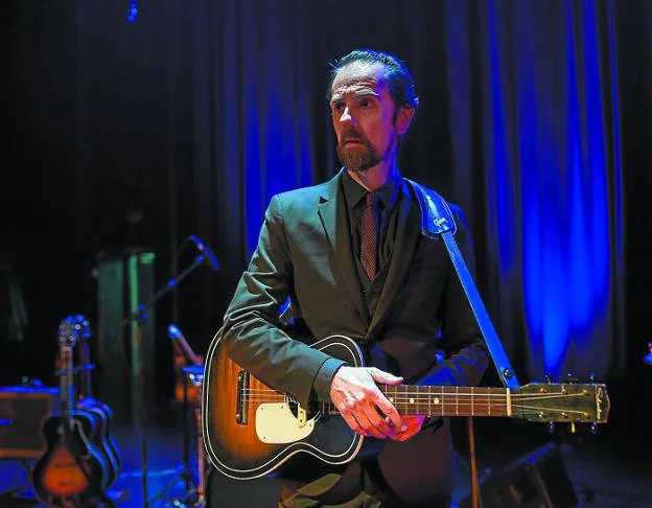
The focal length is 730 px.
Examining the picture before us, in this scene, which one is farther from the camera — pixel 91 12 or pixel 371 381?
pixel 91 12

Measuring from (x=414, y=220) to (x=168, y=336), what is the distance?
13.1 ft

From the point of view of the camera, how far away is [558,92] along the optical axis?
475cm

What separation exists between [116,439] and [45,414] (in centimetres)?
75

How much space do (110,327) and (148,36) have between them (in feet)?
7.97

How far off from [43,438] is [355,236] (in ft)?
12.7

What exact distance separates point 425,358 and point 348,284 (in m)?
0.31

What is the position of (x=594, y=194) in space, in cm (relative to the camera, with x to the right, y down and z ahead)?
(171, -38, 466)

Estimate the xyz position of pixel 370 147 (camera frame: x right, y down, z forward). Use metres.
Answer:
(0.13, -0.32, 2.19)

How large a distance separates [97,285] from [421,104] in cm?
309

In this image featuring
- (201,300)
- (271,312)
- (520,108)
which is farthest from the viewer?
(201,300)

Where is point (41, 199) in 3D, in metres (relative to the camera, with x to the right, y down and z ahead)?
(-2.41, -0.46, 6.17)

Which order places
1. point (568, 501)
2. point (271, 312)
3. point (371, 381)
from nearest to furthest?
1. point (371, 381)
2. point (271, 312)
3. point (568, 501)

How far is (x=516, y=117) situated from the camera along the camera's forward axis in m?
4.82

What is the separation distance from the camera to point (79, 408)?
5.23 metres

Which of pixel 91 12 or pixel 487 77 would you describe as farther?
pixel 91 12

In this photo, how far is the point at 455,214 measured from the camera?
7.40ft

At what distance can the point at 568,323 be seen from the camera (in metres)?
4.72

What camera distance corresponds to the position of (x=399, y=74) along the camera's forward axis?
90.5 inches

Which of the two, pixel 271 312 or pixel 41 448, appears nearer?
pixel 271 312

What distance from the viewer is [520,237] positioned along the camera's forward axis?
482 centimetres

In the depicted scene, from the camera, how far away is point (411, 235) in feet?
7.11

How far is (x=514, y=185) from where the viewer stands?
15.8 ft
